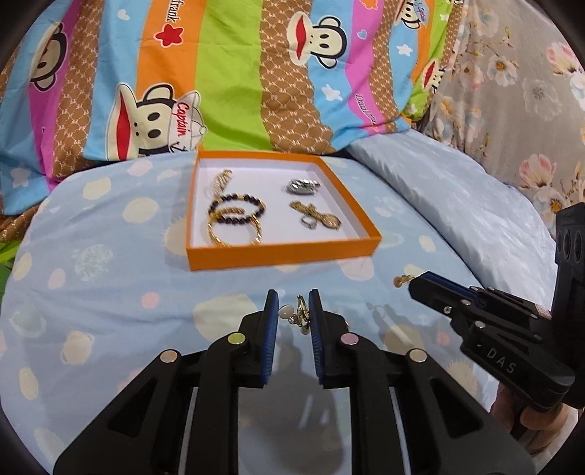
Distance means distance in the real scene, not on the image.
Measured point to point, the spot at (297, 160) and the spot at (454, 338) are 0.358m apart.
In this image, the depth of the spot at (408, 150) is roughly 0.543m.
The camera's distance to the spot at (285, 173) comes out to 0.367m.
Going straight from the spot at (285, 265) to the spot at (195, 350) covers 0.119m.
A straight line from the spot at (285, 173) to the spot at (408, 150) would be 0.409m long.
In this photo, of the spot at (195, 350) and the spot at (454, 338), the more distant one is the spot at (454, 338).
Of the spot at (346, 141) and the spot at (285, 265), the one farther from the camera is the spot at (346, 141).
